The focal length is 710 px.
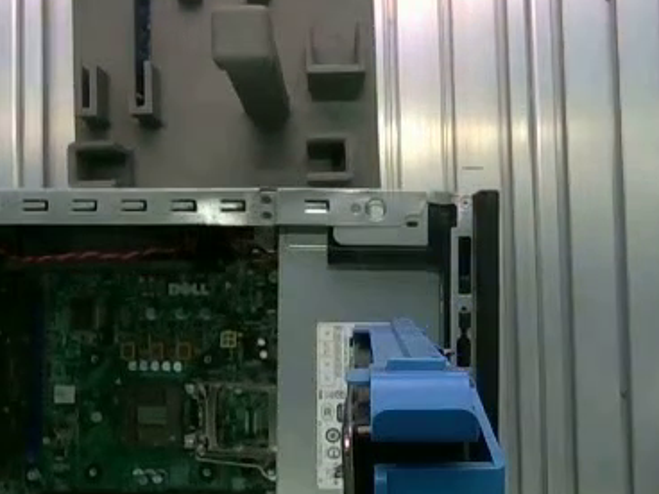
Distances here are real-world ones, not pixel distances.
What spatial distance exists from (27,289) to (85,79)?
5.63 inches

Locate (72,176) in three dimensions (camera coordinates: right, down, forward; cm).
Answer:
(-16.2, -4.5, 46.0)

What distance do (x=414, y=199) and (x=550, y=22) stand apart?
10.21 inches

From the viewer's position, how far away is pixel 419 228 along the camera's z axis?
1.061 ft

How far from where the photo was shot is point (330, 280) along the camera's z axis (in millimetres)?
336

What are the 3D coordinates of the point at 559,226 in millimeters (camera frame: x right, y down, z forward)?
(164, -15, 498)

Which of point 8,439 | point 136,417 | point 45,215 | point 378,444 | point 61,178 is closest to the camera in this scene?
point 378,444

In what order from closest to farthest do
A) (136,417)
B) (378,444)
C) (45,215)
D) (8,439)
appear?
(378,444) → (45,215) → (8,439) → (136,417)

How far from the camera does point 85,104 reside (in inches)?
18.91

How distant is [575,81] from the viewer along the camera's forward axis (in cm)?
50.3

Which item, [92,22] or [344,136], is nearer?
[344,136]

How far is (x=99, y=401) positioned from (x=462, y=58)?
0.34m

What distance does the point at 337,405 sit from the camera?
33.3cm

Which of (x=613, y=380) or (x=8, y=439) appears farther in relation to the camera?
(x=613, y=380)

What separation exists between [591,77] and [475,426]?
1.477 ft

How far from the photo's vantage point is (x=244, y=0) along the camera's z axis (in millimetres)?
500

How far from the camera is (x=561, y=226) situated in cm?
49.9

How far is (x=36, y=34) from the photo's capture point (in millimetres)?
510

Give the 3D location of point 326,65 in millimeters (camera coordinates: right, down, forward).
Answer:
(-1, -116, 458)

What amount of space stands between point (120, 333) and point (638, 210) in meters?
0.37

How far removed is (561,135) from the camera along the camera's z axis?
50.5 centimetres

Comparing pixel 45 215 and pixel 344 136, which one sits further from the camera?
pixel 344 136

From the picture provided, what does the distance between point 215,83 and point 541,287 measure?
268 millimetres
